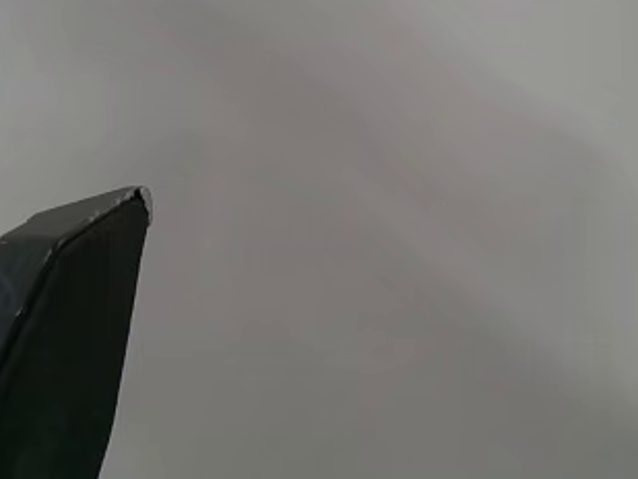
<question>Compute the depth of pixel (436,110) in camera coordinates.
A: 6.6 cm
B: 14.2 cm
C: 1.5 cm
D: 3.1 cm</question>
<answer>B: 14.2 cm</answer>
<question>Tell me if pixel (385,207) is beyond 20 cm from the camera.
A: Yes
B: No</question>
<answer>B: No</answer>
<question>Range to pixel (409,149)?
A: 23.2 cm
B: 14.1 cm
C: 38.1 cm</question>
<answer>B: 14.1 cm</answer>
